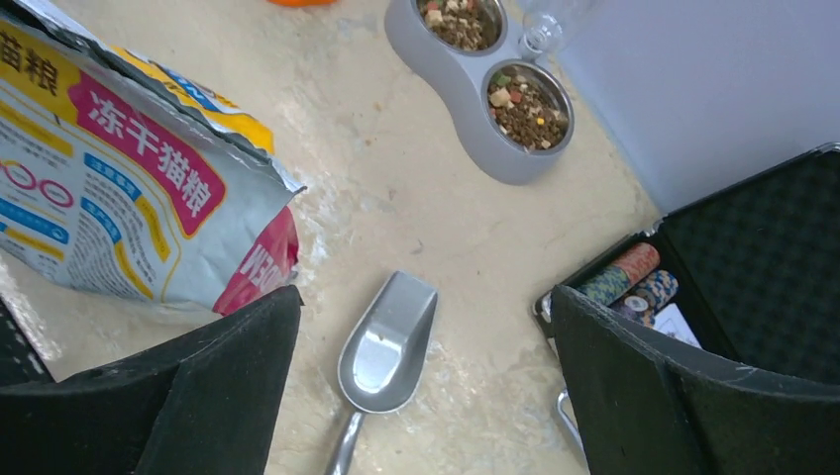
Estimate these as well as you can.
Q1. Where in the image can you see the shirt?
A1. I can't find the shirt in this picture.

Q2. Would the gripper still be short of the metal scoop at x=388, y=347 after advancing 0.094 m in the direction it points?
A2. yes

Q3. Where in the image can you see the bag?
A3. x=129, y=198

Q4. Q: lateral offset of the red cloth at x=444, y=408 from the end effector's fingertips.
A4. I can't find the red cloth in this picture.

